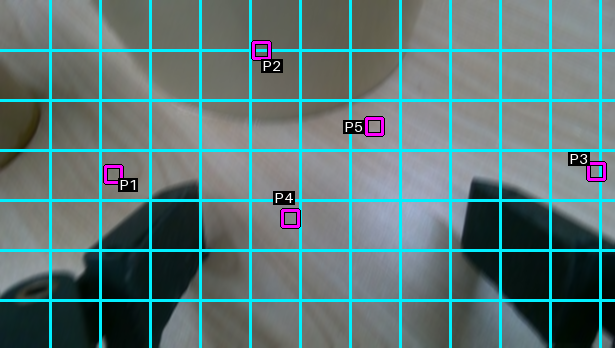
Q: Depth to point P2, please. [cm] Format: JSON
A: {"value_cm": 9.3}
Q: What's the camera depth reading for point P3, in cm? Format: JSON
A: {"value_cm": 11.3}
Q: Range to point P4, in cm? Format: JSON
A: {"value_cm": 10.5}
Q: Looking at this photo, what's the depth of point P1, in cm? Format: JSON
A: {"value_cm": 11.3}
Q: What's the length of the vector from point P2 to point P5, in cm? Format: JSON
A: {"value_cm": 5.3}
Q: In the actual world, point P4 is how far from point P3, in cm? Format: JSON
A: {"value_cm": 11.1}
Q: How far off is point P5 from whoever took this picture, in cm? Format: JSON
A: {"value_cm": 12.3}
